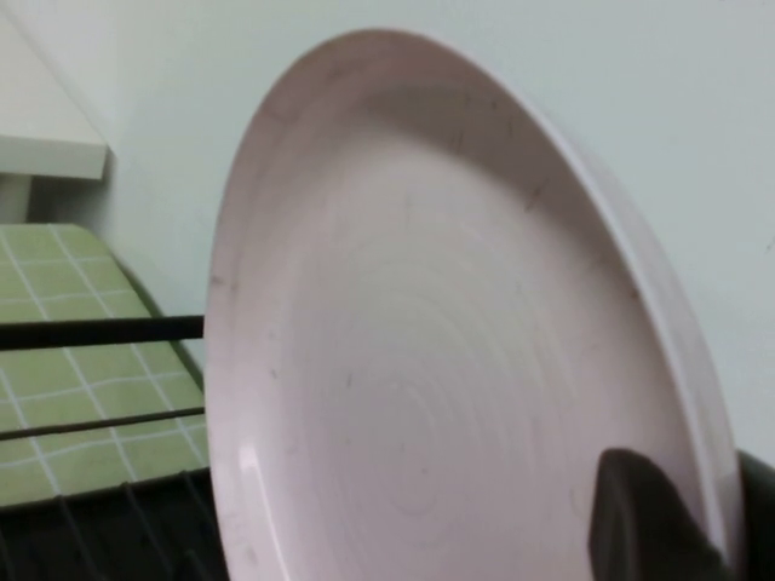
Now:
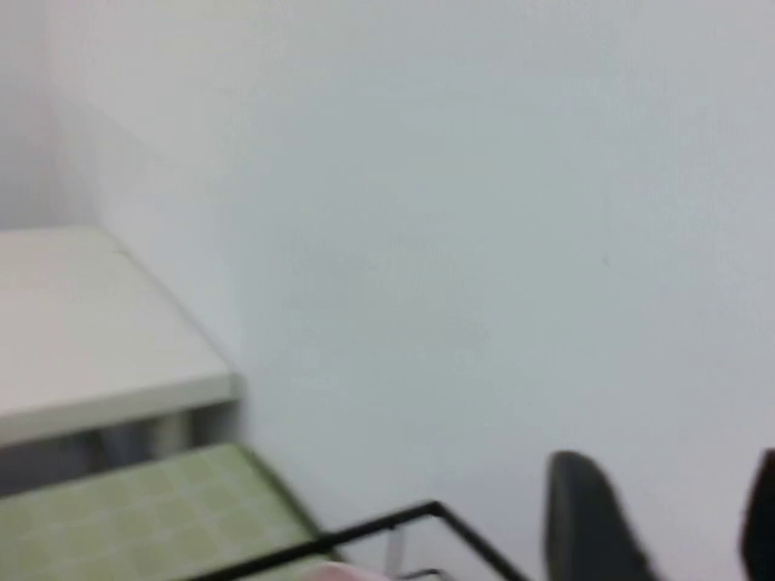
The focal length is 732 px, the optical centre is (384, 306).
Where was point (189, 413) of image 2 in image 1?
[30, 186]
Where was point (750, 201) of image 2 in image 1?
out of view
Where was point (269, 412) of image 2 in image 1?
[137, 202]
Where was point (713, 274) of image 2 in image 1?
out of view
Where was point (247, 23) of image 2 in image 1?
out of view
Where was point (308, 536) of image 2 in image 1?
[168, 347]
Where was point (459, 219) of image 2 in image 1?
out of view
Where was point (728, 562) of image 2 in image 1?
out of view
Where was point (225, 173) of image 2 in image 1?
out of view
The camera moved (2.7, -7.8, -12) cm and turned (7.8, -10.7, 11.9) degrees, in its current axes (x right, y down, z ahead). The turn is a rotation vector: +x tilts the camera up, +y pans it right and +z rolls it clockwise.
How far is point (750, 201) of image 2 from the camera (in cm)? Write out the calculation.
Same point in image 1: out of view, so can't triangulate
Depth by eye ≈ 29.6 cm
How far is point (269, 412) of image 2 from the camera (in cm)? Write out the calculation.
Same point in image 1: (137, 202)
Lens distortion: small
Without the rotation = (137, 202) rotated by (-7.8, 10.7, -11.9) degrees = (277, 341)
Parallax in y = 341 - 412 = -71 px
Pixels from centre = 341 - 306 = 35 px
Depth = (focal length * move down - pixels from centre * move ahead) / parallax = (732 * (-7.8) - 35 * (-12)) / (-71) = (-5709.6 - (-420)) / (-71) = -5289.6 / (-71) = 74.5 cm
